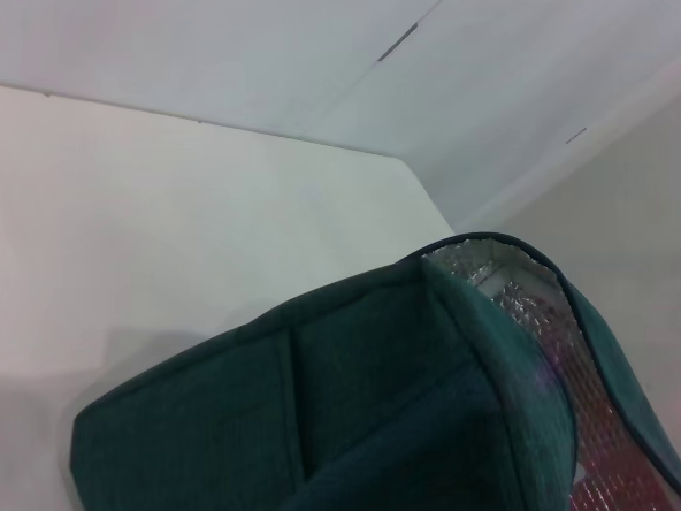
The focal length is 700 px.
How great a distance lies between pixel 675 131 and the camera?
131.6 centimetres

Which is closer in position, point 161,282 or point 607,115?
point 161,282

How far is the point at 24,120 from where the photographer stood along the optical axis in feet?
1.269

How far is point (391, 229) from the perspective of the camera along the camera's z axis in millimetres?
690

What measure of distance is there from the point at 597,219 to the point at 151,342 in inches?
47.92

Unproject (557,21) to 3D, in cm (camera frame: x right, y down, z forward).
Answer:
(21.9, -23.7, 71.3)

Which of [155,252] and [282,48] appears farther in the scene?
[282,48]

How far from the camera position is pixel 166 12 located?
1.326 feet

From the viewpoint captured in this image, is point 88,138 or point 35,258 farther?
point 88,138

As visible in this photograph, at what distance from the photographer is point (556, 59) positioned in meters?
0.815

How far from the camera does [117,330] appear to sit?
34.6cm

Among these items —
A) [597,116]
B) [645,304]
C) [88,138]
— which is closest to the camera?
[88,138]

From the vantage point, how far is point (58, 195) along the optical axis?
372 millimetres

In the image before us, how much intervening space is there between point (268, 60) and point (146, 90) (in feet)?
0.304

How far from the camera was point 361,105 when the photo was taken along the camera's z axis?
653mm

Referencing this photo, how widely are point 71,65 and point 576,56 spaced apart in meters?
0.629

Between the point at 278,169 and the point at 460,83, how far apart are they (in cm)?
25.6

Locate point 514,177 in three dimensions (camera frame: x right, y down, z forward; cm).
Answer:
(30.4, -13.6, 122.3)

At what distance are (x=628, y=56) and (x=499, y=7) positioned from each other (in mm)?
403

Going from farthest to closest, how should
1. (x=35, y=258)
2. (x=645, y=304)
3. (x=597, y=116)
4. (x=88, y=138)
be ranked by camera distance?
(x=645, y=304) > (x=597, y=116) > (x=88, y=138) > (x=35, y=258)

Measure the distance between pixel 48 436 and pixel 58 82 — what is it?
0.217m

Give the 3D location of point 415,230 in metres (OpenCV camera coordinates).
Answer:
(0.079, -0.026, 0.737)

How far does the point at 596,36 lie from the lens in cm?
81.0
